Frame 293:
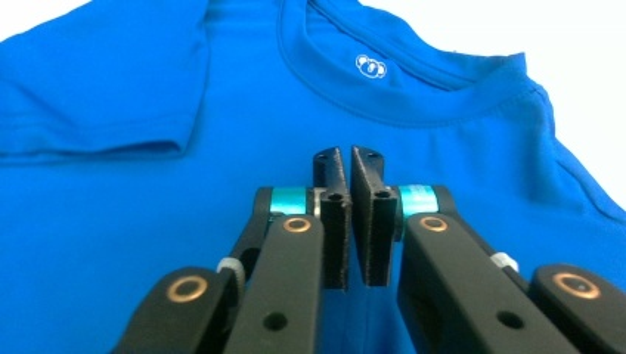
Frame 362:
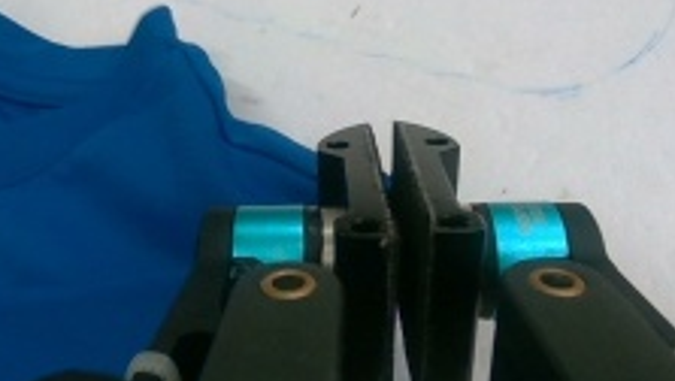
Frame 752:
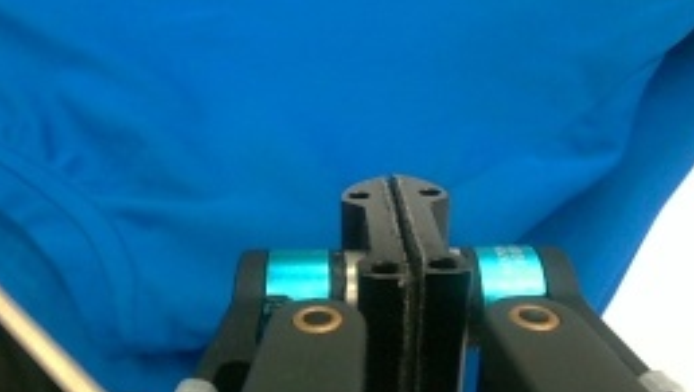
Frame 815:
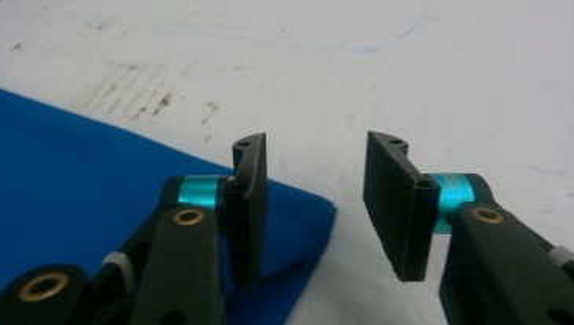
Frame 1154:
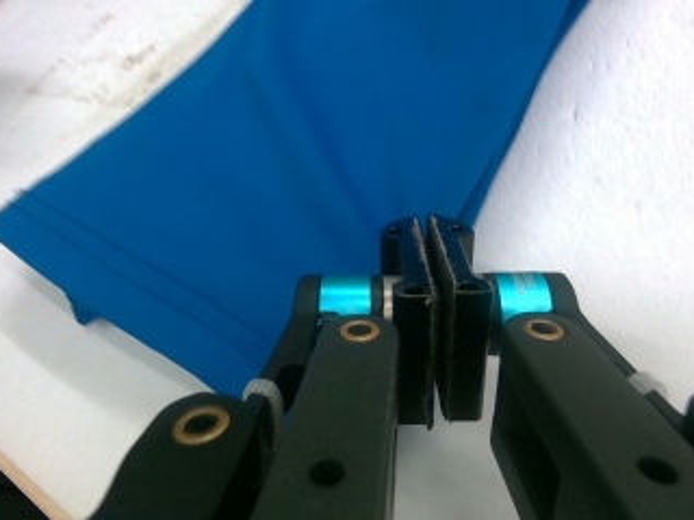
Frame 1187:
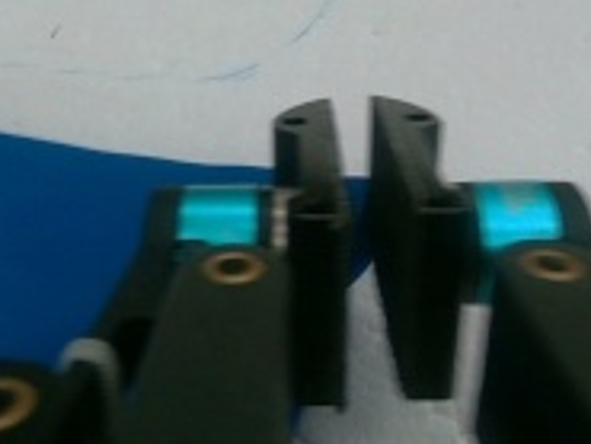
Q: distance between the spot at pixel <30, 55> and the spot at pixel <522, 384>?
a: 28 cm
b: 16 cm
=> b
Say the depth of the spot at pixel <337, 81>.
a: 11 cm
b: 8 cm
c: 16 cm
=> c
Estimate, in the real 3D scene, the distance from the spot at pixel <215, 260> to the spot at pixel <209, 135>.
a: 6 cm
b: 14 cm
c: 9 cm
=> c
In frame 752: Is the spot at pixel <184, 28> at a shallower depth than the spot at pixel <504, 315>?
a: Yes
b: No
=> b
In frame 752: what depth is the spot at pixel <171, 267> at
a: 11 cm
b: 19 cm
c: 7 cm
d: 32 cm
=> b
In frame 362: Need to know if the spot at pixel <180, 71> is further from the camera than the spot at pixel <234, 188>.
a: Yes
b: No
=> a
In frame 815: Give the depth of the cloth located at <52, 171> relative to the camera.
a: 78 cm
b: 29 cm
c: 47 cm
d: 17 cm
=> d
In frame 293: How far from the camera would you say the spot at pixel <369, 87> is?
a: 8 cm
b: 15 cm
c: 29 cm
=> b
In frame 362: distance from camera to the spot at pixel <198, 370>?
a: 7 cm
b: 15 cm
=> a
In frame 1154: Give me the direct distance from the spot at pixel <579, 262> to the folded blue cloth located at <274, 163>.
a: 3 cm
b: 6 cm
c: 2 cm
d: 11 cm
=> d
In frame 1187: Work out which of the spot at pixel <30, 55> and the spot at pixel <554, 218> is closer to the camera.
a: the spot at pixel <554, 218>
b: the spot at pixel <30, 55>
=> a
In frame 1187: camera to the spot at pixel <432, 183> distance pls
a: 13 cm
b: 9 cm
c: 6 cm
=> b
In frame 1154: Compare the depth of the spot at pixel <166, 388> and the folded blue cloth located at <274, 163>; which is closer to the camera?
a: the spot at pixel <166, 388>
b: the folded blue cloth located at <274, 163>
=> a
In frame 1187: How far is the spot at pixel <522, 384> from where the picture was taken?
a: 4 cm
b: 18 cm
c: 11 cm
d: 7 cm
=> d
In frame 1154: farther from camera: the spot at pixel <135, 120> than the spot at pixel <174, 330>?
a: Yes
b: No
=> a
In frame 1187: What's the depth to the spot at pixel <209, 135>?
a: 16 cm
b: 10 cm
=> a
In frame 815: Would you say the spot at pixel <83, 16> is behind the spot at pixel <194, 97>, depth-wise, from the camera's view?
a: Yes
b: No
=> a
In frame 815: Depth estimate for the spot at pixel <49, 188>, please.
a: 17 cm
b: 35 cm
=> a
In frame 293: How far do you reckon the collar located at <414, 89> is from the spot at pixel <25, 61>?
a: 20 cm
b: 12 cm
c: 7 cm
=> a
